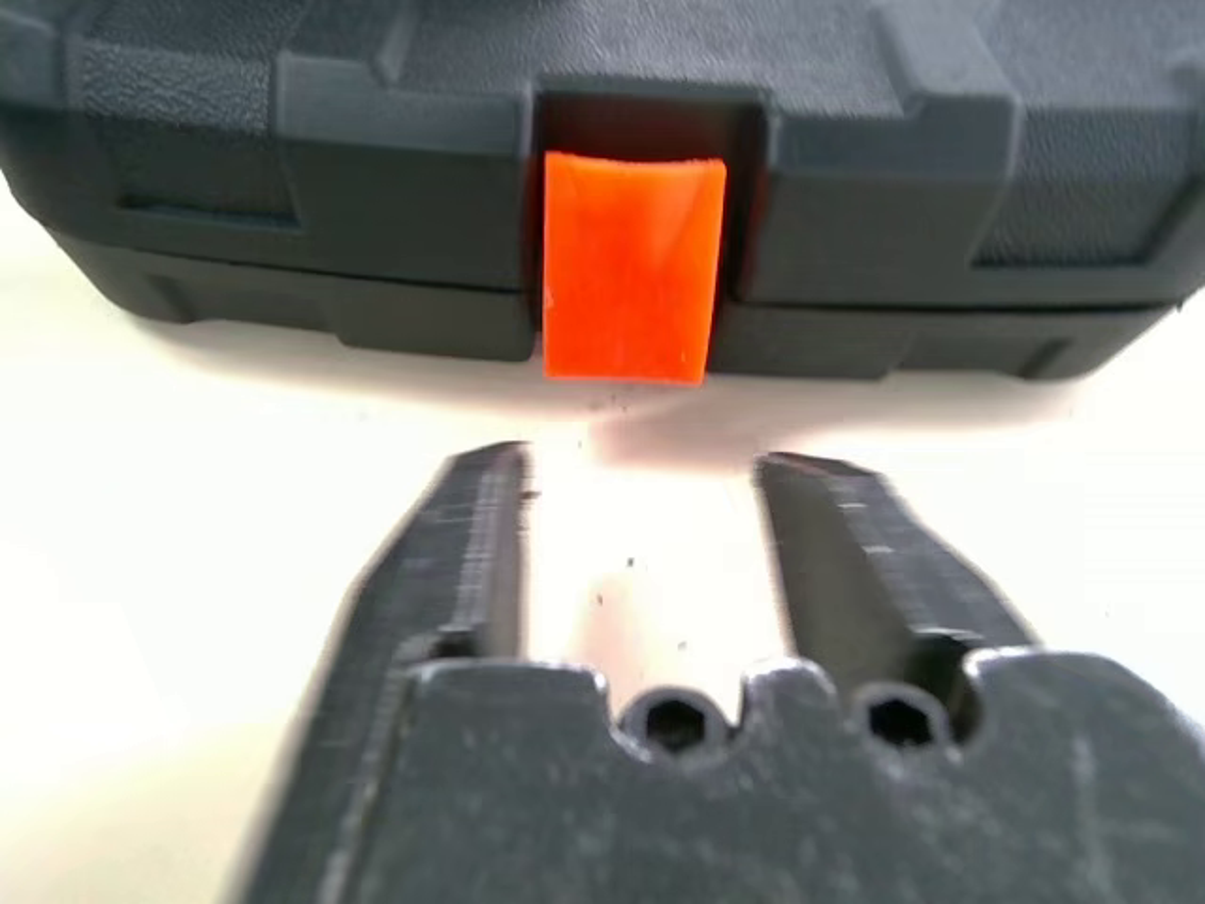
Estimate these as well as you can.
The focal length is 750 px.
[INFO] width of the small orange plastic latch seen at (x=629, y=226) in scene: 27 millimeters
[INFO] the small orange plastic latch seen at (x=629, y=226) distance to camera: 114 millimeters
